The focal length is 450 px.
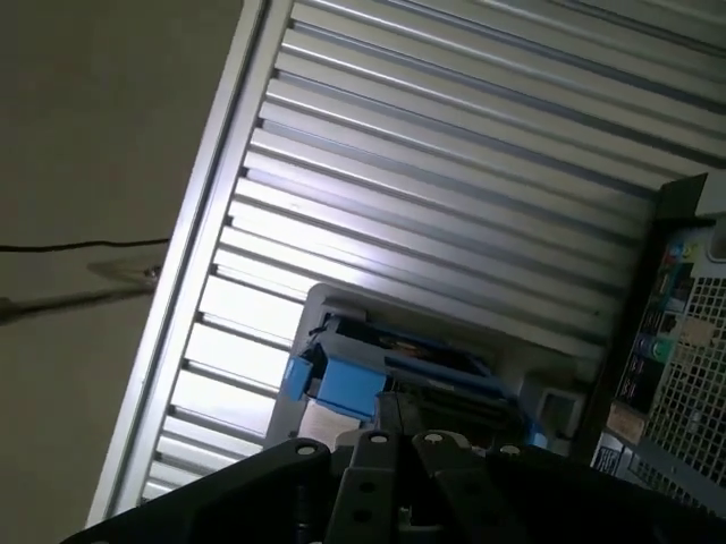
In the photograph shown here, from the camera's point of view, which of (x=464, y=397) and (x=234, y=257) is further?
(x=234, y=257)

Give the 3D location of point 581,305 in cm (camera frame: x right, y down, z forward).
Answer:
(16.9, 2.2, 34.7)

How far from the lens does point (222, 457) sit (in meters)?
0.356

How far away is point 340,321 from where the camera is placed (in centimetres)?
29.2

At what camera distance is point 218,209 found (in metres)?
0.348

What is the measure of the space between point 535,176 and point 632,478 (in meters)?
0.222

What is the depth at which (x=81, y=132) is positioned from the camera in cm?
115.6

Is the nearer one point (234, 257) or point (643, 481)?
point (643, 481)

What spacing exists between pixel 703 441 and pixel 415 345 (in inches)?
6.76

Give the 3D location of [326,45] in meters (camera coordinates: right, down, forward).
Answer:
(-0.029, -0.180, 0.345)

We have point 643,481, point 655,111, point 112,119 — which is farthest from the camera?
point 112,119

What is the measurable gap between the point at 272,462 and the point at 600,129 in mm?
352

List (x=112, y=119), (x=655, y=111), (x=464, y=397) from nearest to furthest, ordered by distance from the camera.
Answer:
(x=464, y=397), (x=655, y=111), (x=112, y=119)

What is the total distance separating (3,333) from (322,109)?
1.286 metres

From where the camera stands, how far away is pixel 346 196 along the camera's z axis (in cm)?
34.8

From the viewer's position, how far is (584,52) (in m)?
0.341

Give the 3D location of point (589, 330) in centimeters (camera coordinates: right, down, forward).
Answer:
(17.6, 4.1, 34.8)

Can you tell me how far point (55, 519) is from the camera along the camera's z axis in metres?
1.218

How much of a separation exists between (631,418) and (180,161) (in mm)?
1145

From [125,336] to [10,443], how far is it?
439 mm

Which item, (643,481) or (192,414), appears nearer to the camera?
(643,481)

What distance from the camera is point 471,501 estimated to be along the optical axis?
0.273ft

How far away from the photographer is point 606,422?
328 mm
